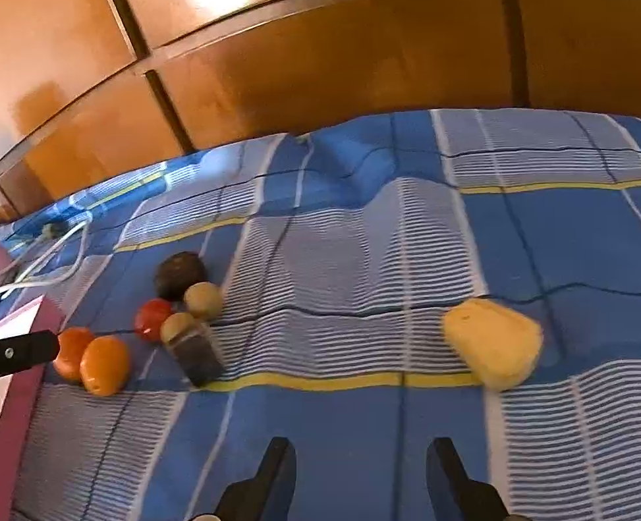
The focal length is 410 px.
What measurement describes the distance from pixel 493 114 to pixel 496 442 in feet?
1.00

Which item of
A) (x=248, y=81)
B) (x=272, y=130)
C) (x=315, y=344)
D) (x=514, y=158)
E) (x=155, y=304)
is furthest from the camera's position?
(x=272, y=130)

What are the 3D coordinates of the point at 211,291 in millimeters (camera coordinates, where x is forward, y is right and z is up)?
(255, -71, -18)

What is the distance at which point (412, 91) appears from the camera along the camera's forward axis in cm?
40.0

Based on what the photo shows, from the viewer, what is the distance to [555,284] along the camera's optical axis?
7.64 inches

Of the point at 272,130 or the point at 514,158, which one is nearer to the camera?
the point at 514,158

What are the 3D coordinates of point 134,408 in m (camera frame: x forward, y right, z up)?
(0.220, -0.117, -0.085)

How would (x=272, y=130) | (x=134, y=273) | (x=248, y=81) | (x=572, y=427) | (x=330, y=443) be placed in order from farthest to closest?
1. (x=272, y=130)
2. (x=248, y=81)
3. (x=134, y=273)
4. (x=330, y=443)
5. (x=572, y=427)

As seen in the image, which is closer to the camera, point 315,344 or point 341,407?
point 341,407

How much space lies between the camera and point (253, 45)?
391 millimetres

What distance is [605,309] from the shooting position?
0.560 ft

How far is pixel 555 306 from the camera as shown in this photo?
0.601 ft

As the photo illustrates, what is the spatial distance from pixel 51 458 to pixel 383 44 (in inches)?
17.98

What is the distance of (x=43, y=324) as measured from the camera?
298mm

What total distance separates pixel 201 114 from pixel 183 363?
345 mm

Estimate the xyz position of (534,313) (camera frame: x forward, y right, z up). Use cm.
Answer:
(18.5, 10.9, -2.4)

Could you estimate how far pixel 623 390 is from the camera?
13.4 centimetres

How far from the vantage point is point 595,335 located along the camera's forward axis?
0.531ft

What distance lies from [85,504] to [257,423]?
12.0cm

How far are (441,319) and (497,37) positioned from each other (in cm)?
32.8

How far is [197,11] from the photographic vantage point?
0.37 m

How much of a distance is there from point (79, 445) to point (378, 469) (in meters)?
0.20

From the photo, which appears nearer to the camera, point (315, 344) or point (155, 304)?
point (315, 344)
